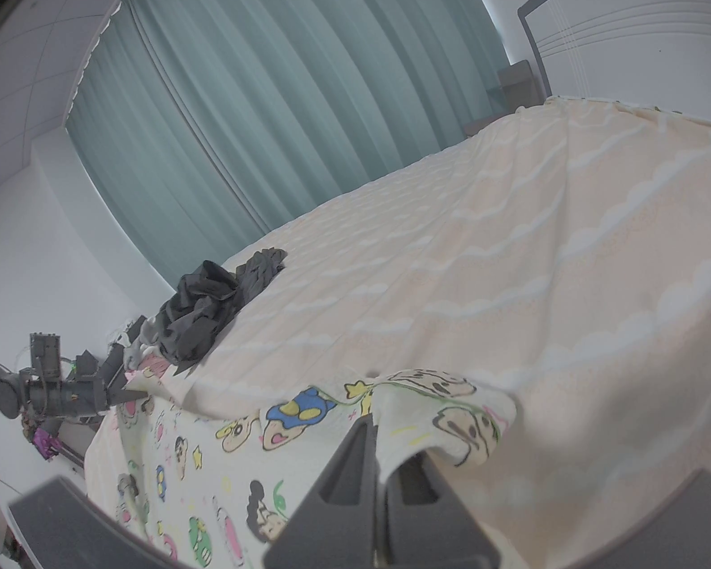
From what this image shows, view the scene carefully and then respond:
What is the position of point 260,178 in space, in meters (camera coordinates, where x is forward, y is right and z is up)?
(1.347, -0.604, 0.666)

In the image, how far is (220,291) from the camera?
0.524m

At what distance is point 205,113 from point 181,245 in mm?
1138

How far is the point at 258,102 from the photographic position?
1.059 meters

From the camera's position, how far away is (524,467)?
8.4 centimetres

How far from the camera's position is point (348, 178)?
1.265 m

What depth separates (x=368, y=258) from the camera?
38.2 centimetres

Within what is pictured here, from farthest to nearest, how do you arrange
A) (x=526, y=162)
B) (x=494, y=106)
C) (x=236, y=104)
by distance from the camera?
1. (x=236, y=104)
2. (x=494, y=106)
3. (x=526, y=162)

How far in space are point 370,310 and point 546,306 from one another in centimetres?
17.2

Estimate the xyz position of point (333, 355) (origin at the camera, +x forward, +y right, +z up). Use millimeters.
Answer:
(236, -24, -74)

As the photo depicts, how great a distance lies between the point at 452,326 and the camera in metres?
0.186

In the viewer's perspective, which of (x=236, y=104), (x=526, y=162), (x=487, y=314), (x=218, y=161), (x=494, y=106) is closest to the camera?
(x=487, y=314)

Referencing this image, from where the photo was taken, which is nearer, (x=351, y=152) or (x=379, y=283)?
(x=379, y=283)

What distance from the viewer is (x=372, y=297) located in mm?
283

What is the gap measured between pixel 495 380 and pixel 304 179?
1422 millimetres

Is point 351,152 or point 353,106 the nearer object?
point 353,106

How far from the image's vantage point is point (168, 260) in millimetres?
1919

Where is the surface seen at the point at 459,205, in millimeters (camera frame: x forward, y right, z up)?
(302, 147, 114)

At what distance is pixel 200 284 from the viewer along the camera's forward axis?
48.7cm

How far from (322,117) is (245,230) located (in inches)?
36.81

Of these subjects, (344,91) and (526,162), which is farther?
(344,91)

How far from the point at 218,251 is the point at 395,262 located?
1.872 meters

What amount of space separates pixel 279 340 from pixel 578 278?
351 mm
